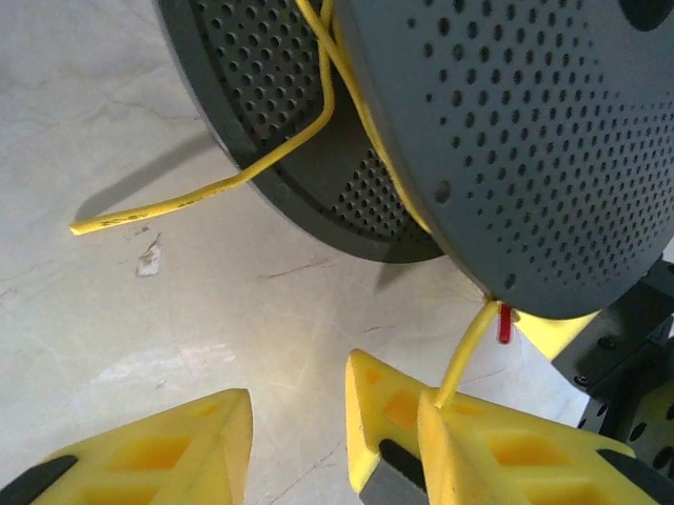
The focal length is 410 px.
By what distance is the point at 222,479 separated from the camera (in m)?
0.07

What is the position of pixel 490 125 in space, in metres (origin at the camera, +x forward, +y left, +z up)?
(0.061, -0.023, 0.019)

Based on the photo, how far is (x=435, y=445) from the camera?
8.0 centimetres

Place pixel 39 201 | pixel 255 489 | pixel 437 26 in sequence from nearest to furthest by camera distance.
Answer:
pixel 437 26, pixel 39 201, pixel 255 489

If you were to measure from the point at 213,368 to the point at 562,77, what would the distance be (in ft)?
0.36

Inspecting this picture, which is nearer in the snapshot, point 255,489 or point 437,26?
point 437,26

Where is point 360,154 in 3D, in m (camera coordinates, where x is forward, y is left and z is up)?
(0.137, -0.010, 0.033)

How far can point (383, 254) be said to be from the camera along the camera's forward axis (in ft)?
0.50

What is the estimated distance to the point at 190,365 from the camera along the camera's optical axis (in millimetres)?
117

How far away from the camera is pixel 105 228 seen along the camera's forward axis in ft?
0.32

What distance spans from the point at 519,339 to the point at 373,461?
16.2 cm

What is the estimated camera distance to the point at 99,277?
99 mm

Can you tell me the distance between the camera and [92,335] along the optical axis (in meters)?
0.10

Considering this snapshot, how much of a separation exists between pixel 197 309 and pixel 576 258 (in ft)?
0.31

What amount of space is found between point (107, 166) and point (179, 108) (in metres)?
0.02

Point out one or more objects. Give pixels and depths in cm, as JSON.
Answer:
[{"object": "table", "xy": [106, 316], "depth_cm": 10.1}, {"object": "spool", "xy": [528, 137], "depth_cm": 6.6}]

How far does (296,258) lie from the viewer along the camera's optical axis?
0.431ft

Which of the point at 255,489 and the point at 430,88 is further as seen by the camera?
the point at 255,489
